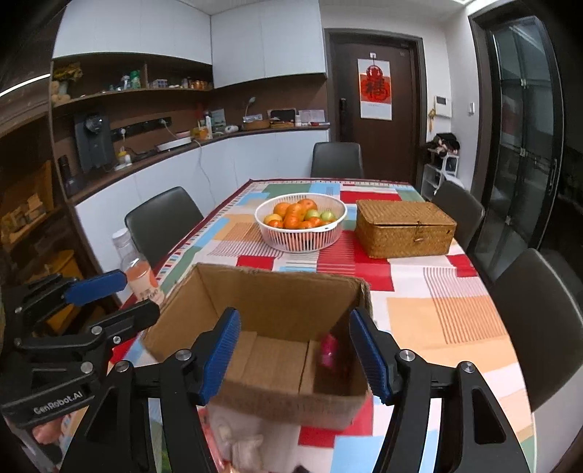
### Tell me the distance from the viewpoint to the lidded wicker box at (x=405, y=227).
Around 0.479 m

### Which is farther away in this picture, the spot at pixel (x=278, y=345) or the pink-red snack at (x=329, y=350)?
The spot at pixel (x=278, y=345)

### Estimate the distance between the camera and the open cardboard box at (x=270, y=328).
Around 0.339 m

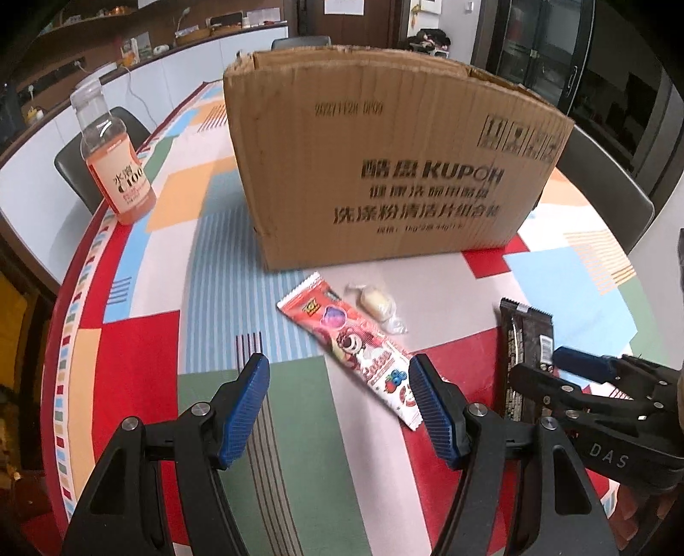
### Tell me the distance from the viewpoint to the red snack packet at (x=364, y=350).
Around 0.165 m

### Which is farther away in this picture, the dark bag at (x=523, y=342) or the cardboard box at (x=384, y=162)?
The dark bag

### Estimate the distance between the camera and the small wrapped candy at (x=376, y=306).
Around 0.183 m

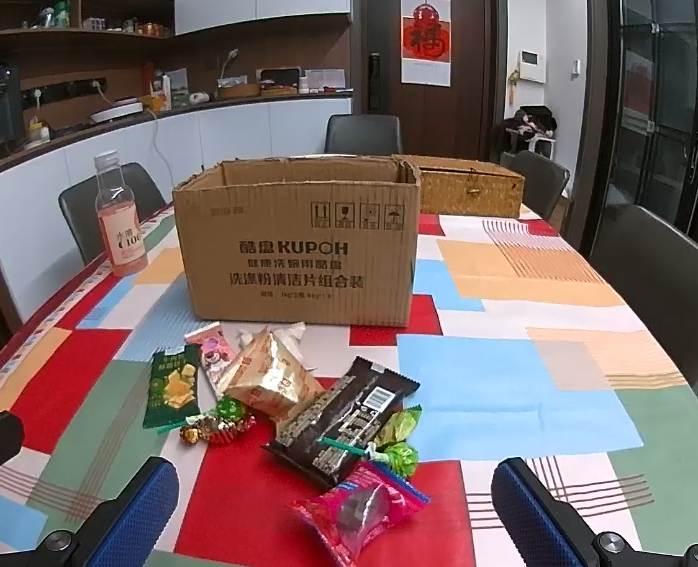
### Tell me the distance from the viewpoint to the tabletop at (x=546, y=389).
Around 0.312 m

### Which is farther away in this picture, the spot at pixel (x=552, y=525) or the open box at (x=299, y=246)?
The open box at (x=299, y=246)

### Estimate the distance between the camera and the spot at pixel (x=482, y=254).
Around 0.575 m

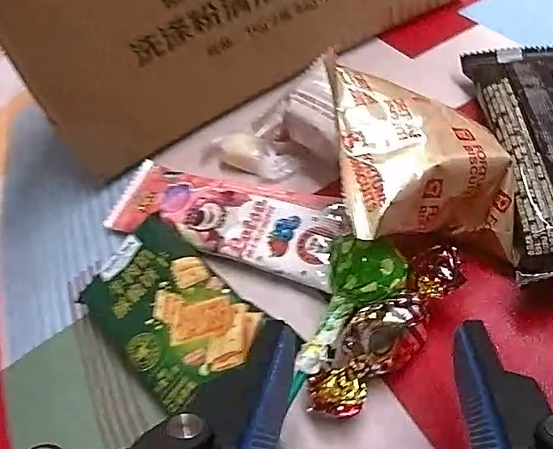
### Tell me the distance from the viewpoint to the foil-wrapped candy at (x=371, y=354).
Around 0.135 m

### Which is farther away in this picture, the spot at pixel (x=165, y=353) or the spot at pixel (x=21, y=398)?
The spot at pixel (x=21, y=398)

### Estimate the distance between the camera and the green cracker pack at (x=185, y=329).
Around 0.166 m

